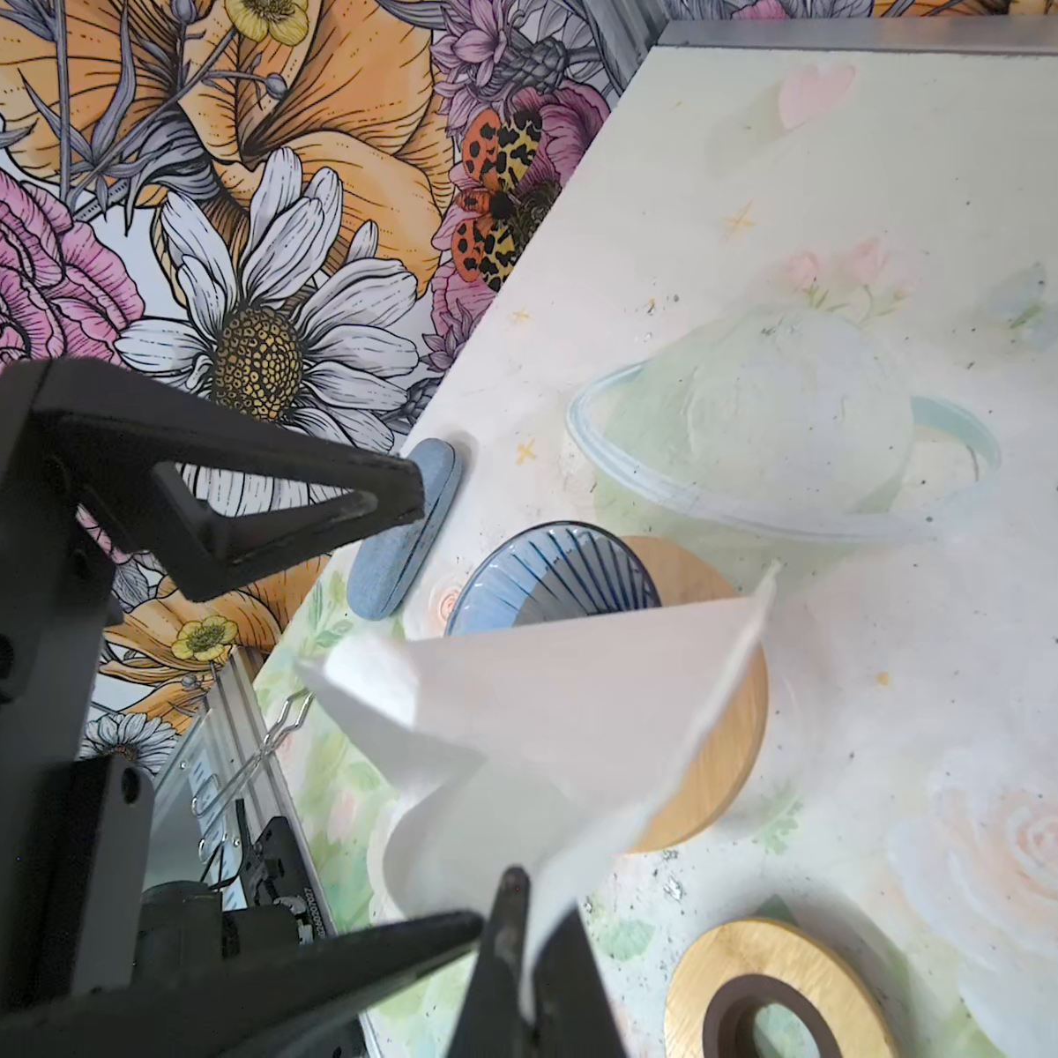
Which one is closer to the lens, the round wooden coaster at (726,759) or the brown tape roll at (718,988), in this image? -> round wooden coaster
